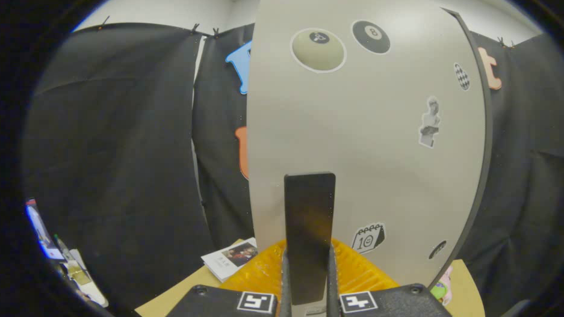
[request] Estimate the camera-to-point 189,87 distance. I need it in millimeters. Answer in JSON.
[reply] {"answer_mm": 914}
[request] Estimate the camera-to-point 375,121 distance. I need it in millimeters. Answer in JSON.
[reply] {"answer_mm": 149}
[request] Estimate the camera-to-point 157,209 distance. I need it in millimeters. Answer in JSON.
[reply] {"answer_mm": 829}
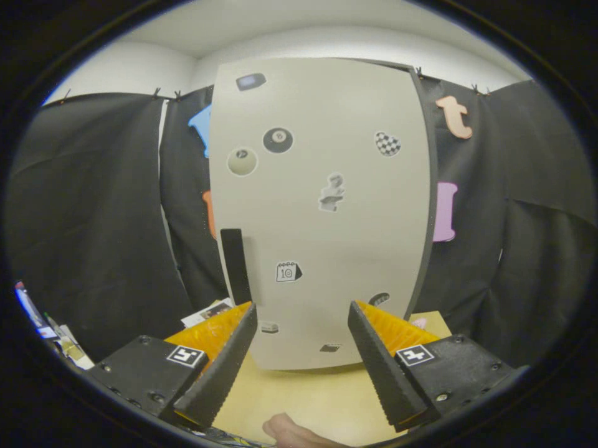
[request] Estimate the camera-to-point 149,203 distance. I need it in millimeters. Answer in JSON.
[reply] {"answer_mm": 777}
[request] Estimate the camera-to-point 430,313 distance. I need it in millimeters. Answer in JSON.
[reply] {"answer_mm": 732}
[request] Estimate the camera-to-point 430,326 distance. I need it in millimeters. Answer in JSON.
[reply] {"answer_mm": 630}
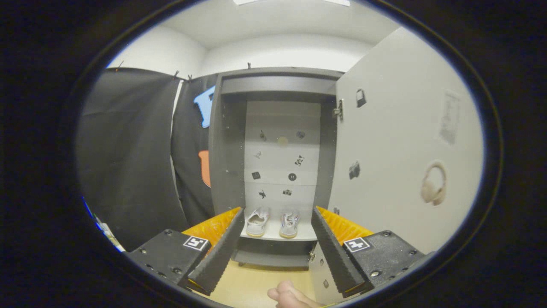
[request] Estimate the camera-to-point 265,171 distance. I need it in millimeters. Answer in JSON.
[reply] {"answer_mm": 638}
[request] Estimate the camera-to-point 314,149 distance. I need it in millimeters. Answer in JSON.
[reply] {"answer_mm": 619}
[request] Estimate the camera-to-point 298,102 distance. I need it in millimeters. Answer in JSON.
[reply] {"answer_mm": 611}
